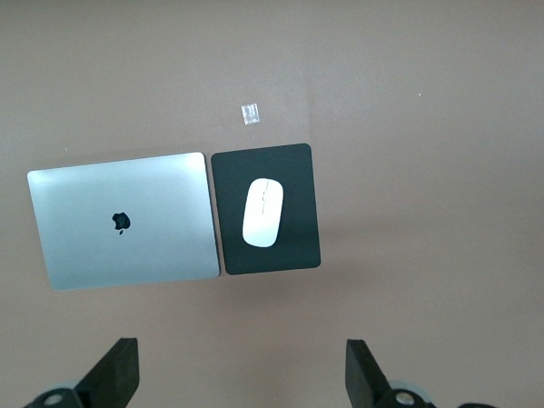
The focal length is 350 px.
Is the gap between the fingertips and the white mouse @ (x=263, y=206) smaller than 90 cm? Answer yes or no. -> yes
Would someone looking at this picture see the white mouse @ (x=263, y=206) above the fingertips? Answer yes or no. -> yes
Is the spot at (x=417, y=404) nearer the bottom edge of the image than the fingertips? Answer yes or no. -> yes
